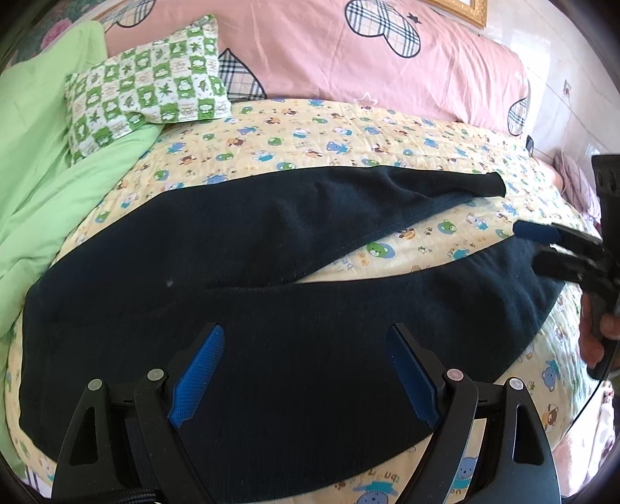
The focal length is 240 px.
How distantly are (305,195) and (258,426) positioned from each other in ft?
0.763

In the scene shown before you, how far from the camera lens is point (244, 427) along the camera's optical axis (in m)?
0.122

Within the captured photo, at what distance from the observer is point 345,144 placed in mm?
366

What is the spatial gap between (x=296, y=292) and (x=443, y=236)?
19.3cm

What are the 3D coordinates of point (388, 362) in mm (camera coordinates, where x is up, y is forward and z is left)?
(-74, 157, -61)

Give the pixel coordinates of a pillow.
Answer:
(147, 81)

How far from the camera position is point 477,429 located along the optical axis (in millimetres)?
118

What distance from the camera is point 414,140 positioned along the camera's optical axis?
1.267ft

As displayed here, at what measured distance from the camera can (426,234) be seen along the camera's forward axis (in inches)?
10.09

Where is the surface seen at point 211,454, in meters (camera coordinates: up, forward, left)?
(-0.124, 0.108, 0.060)

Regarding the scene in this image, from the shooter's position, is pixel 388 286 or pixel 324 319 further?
pixel 388 286

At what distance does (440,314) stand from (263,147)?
1.094ft

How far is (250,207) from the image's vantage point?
249 mm

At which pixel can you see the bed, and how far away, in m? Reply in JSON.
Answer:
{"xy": [329, 128], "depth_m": 0.390}

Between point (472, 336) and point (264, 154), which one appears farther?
point (264, 154)

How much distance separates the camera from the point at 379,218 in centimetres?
25.8

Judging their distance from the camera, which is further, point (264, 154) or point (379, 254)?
point (264, 154)

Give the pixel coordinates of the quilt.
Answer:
[47, 163]

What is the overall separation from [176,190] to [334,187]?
190mm

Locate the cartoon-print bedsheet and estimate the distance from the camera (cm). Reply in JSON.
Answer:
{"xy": [349, 128], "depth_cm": 39.6}

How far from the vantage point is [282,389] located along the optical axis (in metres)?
0.140
